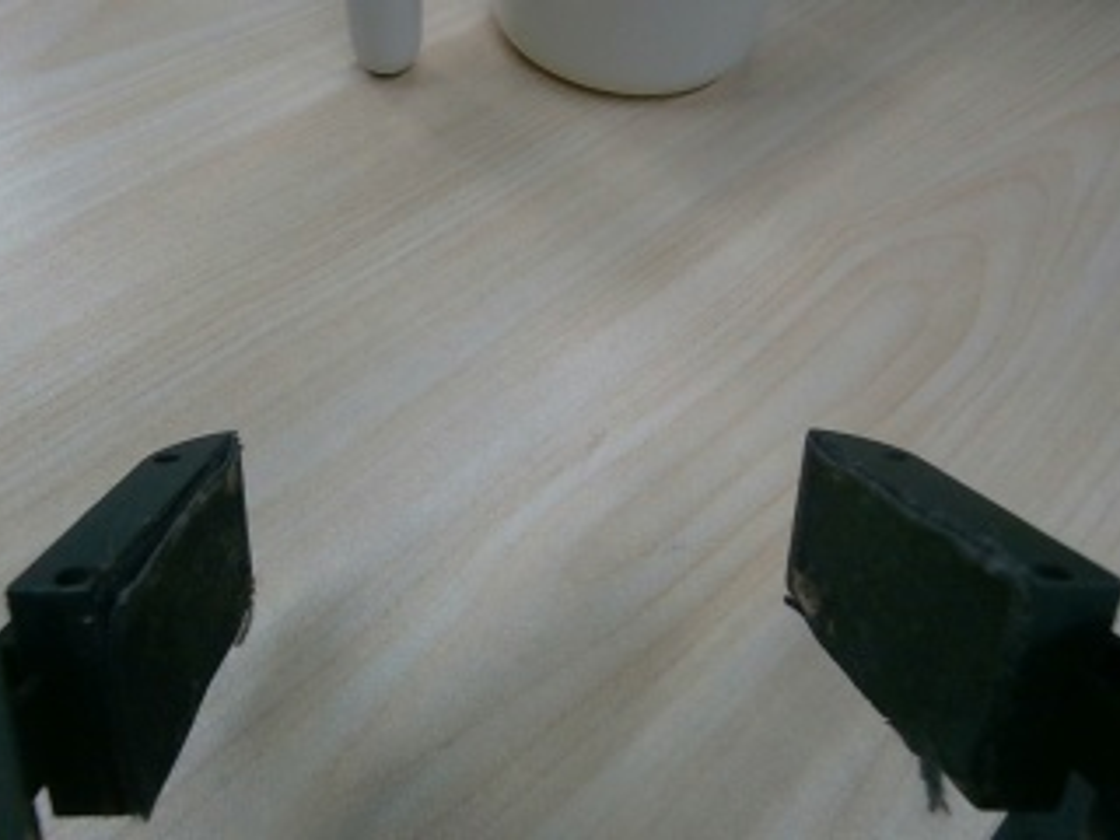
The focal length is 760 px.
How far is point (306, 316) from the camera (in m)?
0.149
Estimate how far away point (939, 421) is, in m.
0.145
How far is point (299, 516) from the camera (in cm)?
12.8
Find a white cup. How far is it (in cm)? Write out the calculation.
Pixel: (638, 47)
Endpoints: (519, 47), (750, 47)
Size in the image = 750 - 519 = 231 px
Real size ≈ 5.7 cm
Distance from the camera = focal length × real size / size in the image = 760 × 5.7 / 231 = 18.8 cm
